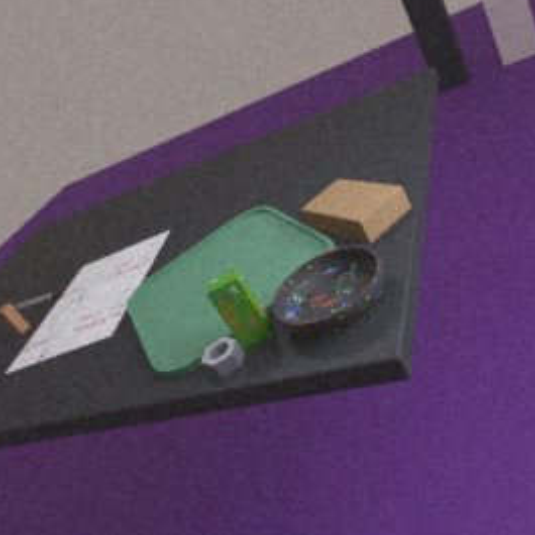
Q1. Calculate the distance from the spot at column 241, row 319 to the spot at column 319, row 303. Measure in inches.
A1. 3 inches

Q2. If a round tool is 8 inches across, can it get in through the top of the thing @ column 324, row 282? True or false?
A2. false

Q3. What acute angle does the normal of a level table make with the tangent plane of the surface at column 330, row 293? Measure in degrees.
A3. 89 degrees

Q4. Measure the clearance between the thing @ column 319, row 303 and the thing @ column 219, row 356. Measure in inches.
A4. 2 inches

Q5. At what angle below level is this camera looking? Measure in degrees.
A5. 26 degrees

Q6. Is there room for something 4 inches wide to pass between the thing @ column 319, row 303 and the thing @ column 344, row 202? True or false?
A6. false

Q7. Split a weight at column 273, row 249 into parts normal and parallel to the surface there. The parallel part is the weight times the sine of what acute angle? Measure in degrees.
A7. 0 degrees

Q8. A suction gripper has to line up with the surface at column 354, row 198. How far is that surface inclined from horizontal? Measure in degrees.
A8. 0 degrees

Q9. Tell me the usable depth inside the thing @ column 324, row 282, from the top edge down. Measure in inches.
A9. 1 inch

